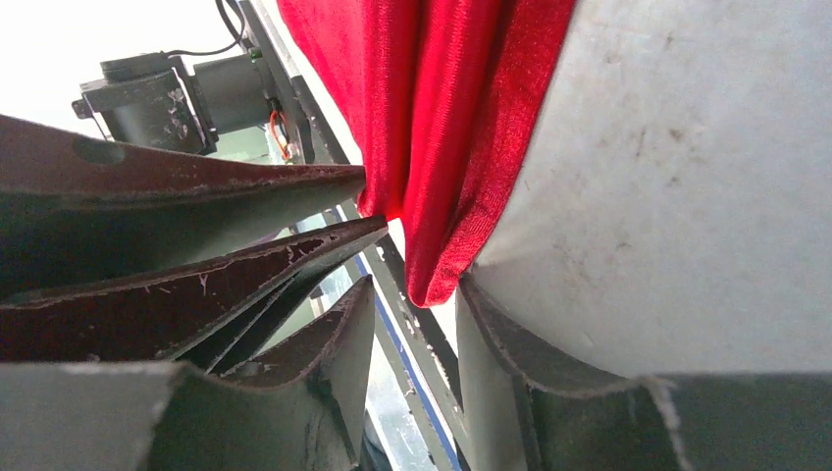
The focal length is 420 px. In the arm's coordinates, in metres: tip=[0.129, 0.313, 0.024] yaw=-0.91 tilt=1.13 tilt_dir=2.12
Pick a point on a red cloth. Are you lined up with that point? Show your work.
Red cloth: pixel (435, 68)
Where the gripper would land, going straight down: (415, 283)
Offset right in the image ~ 0.003 m
Offset up in the image ~ 0.077 m
Image right, in the arm's axes = (cos(yaw), sin(yaw)) = (cos(-0.91), sin(-0.91)) = (0.614, -0.790)
Image up, in the arm's axes = (-sin(yaw), cos(yaw)) = (0.790, 0.614)
Move = offset right * image right + offset up * image up = 0.003 * (0.614, -0.790) + 0.077 * (0.790, 0.614) = (0.063, 0.045) m
Target = tip + move = (0.129, 0.313) + (0.063, 0.045) = (0.192, 0.358) m
Distance to move = sqrt(0.063**2 + 0.045**2) = 0.077 m
Lined up (within 0.02 m)? 0.077 >= 0.02, so no
